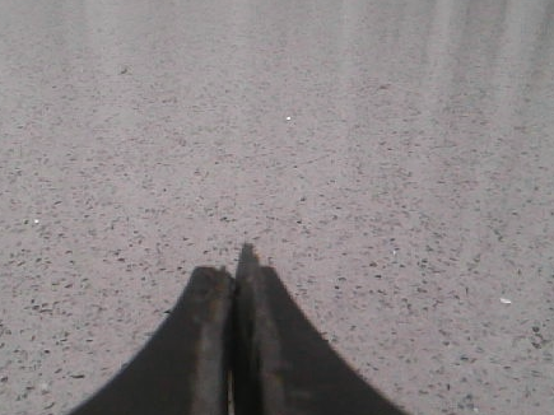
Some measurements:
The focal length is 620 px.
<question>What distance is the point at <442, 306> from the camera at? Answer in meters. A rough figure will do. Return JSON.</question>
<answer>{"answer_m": 0.23}</answer>
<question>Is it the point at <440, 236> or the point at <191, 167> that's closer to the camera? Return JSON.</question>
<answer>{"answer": "point at <440, 236>"}</answer>
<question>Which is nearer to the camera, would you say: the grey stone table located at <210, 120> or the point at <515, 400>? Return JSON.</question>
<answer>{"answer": "point at <515, 400>"}</answer>
